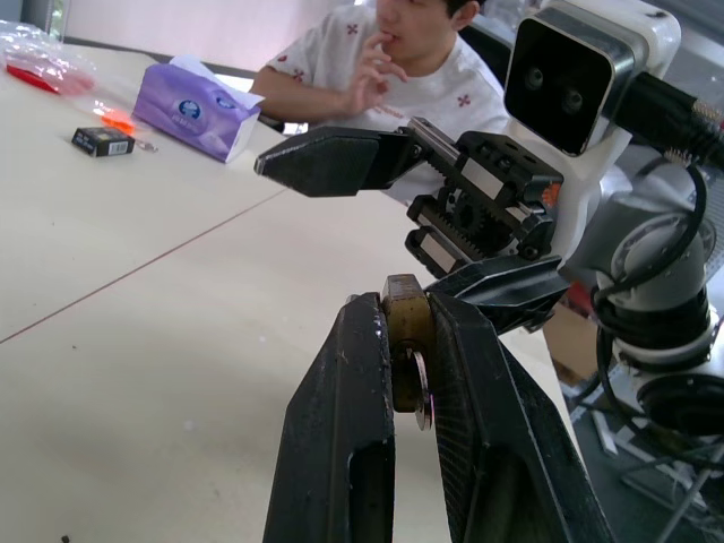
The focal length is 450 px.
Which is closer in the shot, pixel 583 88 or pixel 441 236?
pixel 583 88

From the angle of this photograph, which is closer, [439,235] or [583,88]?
[583,88]

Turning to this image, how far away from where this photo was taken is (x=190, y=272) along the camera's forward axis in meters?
0.331

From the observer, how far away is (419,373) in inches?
3.42

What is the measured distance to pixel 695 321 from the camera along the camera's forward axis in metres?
0.261

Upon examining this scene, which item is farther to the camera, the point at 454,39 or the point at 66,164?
the point at 454,39

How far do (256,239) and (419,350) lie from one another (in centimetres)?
35.1

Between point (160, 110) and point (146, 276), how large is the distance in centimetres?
28.3

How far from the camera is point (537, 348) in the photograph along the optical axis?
546mm

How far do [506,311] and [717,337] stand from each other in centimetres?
23.5

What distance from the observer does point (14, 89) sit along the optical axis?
16.89 inches

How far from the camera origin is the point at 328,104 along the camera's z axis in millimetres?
864

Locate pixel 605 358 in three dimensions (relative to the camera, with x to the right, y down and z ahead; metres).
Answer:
(0.165, 0.055, 0.300)

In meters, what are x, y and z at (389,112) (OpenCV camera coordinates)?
(0.054, -0.330, 0.885)

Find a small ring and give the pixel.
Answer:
(425,395)

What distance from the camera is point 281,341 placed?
315 millimetres

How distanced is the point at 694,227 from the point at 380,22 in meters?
0.750

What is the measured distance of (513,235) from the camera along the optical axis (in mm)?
162
